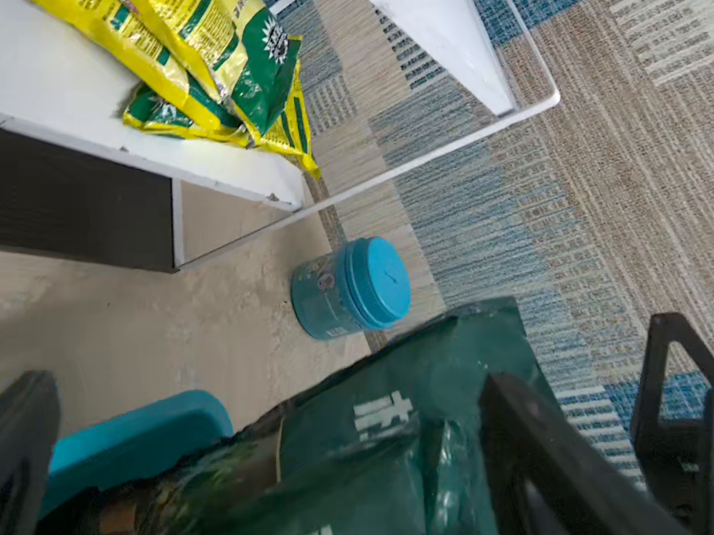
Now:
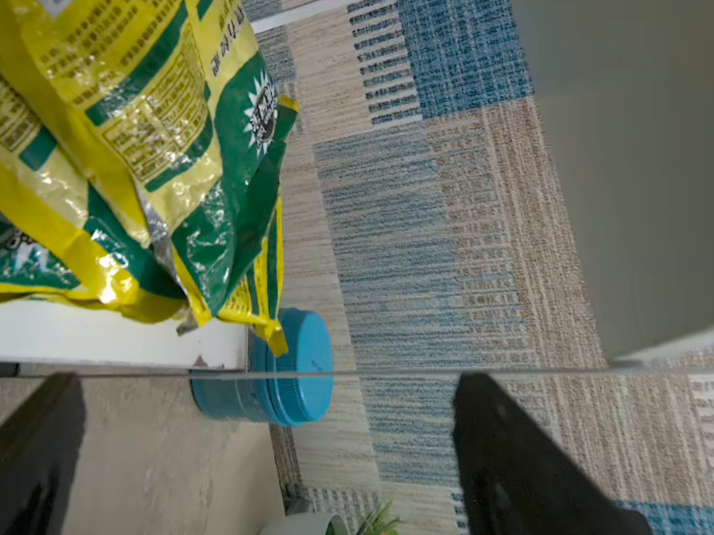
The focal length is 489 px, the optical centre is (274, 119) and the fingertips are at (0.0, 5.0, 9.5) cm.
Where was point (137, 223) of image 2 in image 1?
[212, 89]
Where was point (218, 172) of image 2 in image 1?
[245, 59]
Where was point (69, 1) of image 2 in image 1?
out of view
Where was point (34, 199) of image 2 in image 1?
[165, 80]
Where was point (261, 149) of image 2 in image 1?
[278, 60]
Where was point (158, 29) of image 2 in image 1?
out of view
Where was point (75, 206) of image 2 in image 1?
[182, 82]
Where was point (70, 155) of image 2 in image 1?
[176, 57]
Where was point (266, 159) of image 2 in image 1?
[284, 67]
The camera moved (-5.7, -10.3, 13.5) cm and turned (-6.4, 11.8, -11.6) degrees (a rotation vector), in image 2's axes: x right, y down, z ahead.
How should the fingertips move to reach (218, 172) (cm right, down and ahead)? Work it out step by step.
Match in image 1: (245, 59)
Lens distortion: small
Without the rotation = (245, 59) rotated by (6.4, -11.8, 11.6) degrees = (159, -16)
Disparity in y = -16 − 172 = -188 px
Pixels from centre = -16 − 119 = -135 px
Depth = (focal length × move down − pixels from centre × move ahead) ÷ disparity = (489 × (-10.3) − (-135) × 13.5) ÷ (-188) = (-5036.7 − (-1822.5)) ÷ (-188) = -3214.2 ÷ (-188) = 17.1 cm
Right of the camera = (x − centre x) × depth ÷ focal length = (218 − 274) × 17.1 ÷ 489 = -2.0 cm
Down from the camera = (y − centre y) × depth ÷ focal length = (172 − 119) × 17.1 ÷ 489 = 1.9 cm
From the fingertips = (right, down, depth) − fingertips = (-2.0, 1.9, 17.1) − (0.0, 5.0, 9.5) = (-2.0, -3.1, 7.6) cm
Between the fingers? no
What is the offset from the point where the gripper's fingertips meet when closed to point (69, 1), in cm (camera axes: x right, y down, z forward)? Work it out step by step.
Match in image 1: out of view, so can't triangulate
Depth by eye ≈ 11.5 cm
Right of the camera ≈ -4.8 cm
Down from the camera ≈ -2.6 cm
From the fingertips = (right, down, depth) − fingertips = (-4.8, -2.6, 11.5) − (0.0, 5.0, 9.5) = (-4.8, -7.6, 2.0) cm
Between the fingers? no
